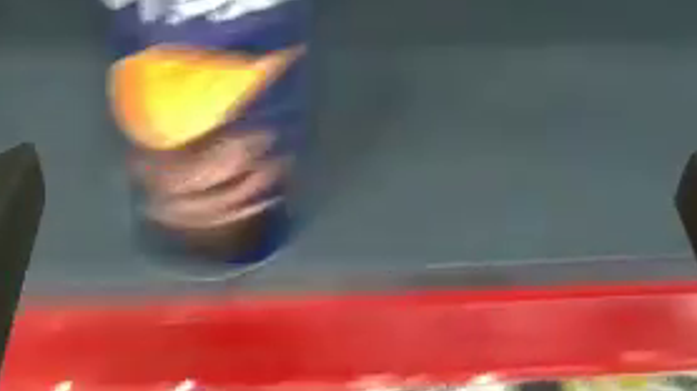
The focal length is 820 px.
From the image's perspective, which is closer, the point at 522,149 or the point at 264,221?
the point at 264,221

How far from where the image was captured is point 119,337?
28.0 centimetres

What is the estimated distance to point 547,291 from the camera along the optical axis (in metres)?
0.305

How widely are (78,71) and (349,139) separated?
12.8 centimetres

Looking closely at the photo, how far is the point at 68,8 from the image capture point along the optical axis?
40.1 centimetres

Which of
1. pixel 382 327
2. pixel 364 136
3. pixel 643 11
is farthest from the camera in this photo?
pixel 643 11

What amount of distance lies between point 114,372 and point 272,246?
0.071 meters

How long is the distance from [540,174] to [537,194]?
13 millimetres

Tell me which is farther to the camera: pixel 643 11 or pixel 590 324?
pixel 643 11

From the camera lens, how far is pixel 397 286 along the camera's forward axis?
297 millimetres

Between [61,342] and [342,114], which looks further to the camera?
[342,114]

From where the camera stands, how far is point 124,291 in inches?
11.21

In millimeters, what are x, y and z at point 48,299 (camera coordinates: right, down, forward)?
(-105, 37, 281)

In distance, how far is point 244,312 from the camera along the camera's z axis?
0.283 meters

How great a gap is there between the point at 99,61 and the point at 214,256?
141 millimetres

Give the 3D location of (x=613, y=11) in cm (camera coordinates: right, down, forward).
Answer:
(13.6, -9.5, 43.8)

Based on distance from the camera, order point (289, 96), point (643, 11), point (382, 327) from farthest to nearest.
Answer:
point (643, 11)
point (382, 327)
point (289, 96)

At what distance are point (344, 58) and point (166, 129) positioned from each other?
0.163m

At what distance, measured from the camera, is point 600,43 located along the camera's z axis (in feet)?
1.369

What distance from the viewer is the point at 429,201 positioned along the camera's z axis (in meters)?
0.329

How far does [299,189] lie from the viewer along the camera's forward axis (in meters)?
0.327

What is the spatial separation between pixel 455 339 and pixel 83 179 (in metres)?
0.157

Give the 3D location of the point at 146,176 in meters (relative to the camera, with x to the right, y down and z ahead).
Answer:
(-0.065, -0.006, 0.262)
